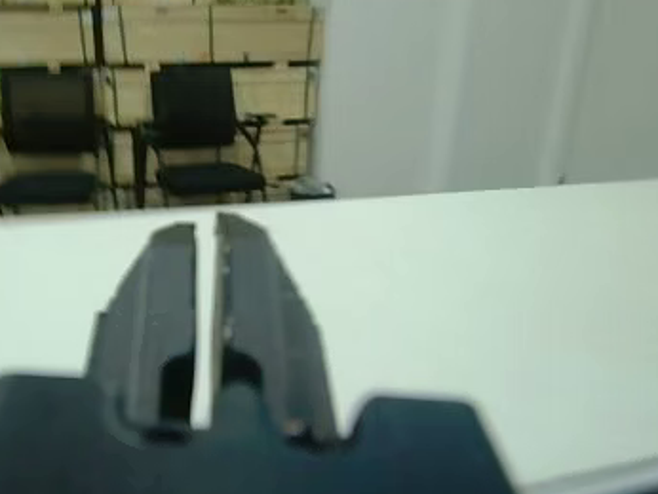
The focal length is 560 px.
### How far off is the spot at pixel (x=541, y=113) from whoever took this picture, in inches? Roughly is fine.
129 in

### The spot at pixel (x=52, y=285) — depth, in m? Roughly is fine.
0.43 m

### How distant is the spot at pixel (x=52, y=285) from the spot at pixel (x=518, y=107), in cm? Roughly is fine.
314 cm

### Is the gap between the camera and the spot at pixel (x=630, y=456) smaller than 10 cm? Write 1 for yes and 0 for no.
0

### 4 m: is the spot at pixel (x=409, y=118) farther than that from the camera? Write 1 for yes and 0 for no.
0

